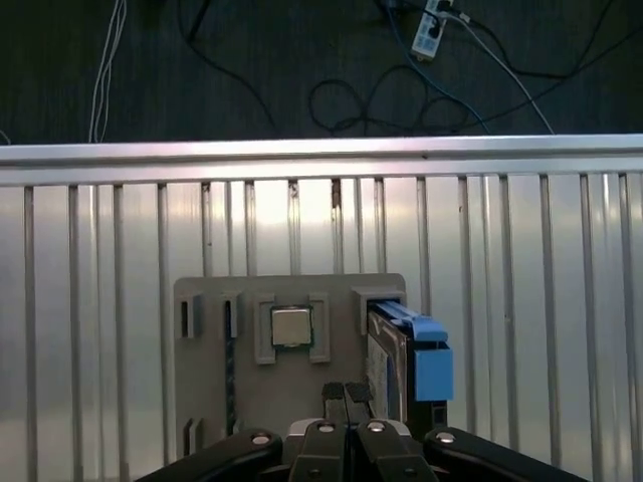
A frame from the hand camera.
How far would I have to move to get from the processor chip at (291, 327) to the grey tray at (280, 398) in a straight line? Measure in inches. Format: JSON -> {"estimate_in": 2.6}
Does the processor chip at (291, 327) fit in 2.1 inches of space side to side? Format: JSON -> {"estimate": true}
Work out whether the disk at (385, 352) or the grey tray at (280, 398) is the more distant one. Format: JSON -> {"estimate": "grey tray"}
